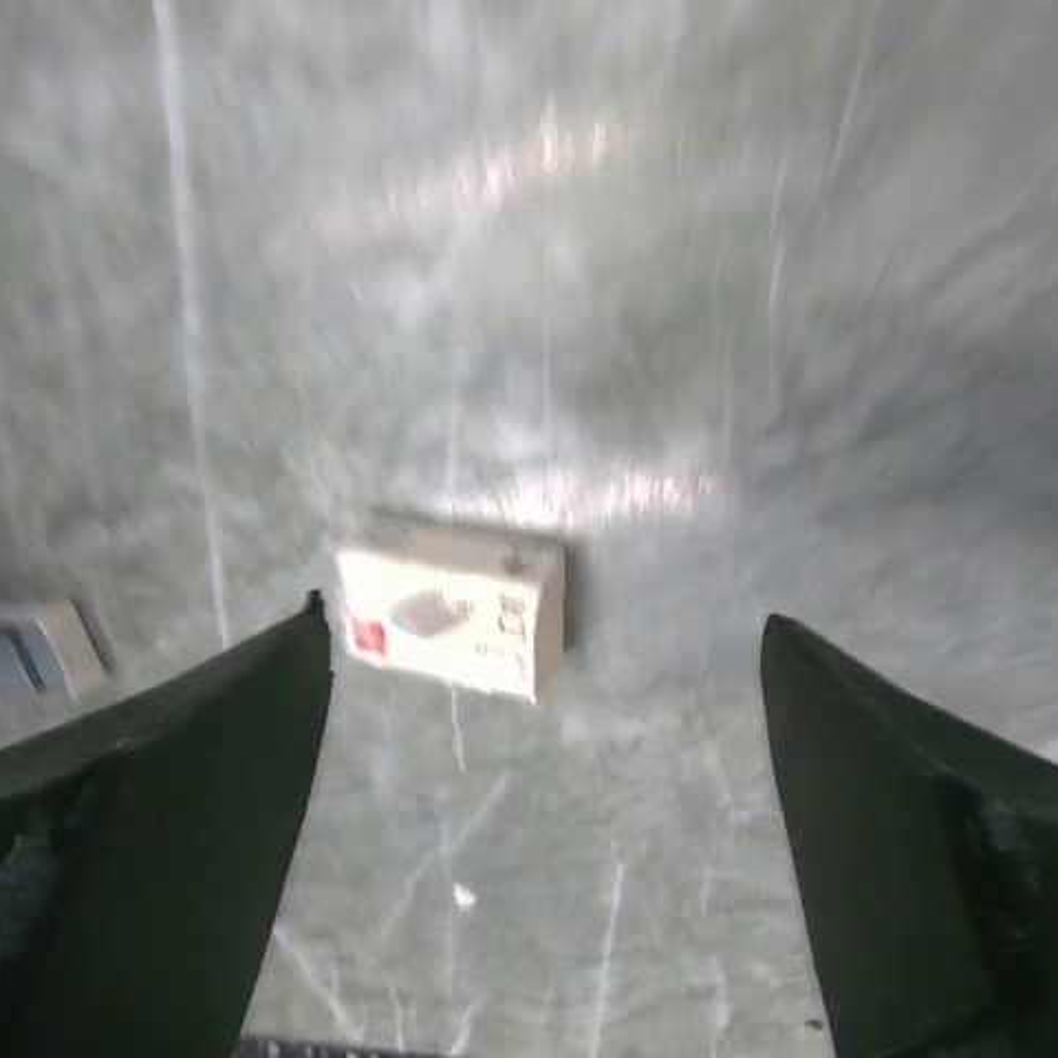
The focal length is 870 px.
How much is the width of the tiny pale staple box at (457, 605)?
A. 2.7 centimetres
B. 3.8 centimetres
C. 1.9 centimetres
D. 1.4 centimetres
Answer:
B. 3.8 centimetres
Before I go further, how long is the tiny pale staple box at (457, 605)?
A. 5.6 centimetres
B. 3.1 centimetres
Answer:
A. 5.6 centimetres
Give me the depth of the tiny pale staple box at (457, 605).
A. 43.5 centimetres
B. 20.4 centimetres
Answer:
B. 20.4 centimetres
